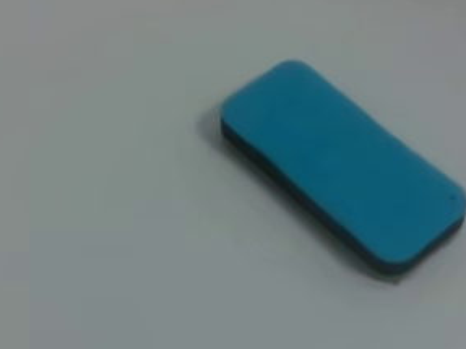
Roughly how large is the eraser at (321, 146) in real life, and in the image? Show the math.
Physical size ≈ 10.5 cm
Edges: (249, 85), (439, 247)
Size in the image = √((439 - 249)² + (247 - 85)²) = 250 px
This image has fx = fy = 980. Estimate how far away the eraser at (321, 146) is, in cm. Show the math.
Distance = focal length · physical size / size in the image = 980 · 10.5 / 250 = 41.2 cm
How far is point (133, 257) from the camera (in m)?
0.380
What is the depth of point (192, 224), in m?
0.387
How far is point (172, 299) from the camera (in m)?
0.371
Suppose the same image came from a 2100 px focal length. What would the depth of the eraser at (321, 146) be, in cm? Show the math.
Distance = focal length · physical size / size in the image = 2100 · 10.5 / 250 = 88.2 cm
